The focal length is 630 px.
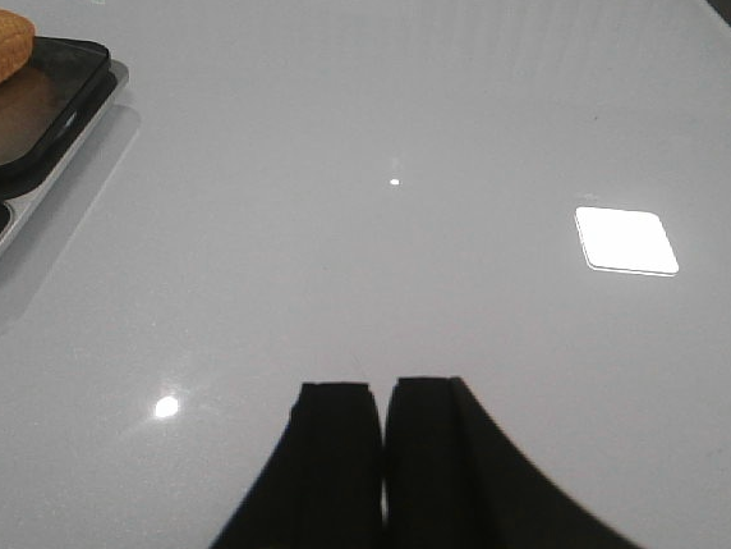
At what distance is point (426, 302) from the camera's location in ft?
1.003

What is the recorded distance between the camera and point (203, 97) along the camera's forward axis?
43.3 centimetres

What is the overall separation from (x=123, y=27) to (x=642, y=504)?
19.39 inches

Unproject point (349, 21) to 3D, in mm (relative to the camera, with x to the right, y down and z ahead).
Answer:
(-14, -221, 545)

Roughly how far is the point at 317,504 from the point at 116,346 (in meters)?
0.218

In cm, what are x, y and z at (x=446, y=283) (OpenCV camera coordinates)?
(4.1, 0.4, 31.6)

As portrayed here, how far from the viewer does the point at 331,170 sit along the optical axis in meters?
0.381

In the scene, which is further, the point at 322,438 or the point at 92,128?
the point at 92,128

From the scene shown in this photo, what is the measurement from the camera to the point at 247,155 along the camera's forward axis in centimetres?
38.7

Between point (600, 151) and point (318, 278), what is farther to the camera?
point (600, 151)

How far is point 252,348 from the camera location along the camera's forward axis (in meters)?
0.279

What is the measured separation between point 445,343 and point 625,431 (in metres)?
0.082

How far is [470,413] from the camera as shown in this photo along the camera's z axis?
10.2 cm

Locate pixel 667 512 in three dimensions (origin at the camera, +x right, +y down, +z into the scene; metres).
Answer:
(0.111, 0.087, 0.236)

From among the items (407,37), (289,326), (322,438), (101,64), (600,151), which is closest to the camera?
(322,438)

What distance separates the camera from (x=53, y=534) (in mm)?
218

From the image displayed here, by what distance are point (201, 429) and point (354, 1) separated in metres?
0.456

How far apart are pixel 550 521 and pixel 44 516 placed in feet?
0.675

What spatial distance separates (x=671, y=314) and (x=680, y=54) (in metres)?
0.325

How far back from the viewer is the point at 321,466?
91 mm

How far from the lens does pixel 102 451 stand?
241 mm

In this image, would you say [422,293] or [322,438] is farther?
[422,293]

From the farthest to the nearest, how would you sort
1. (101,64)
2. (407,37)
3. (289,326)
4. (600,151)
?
(407,37) > (600,151) > (101,64) > (289,326)
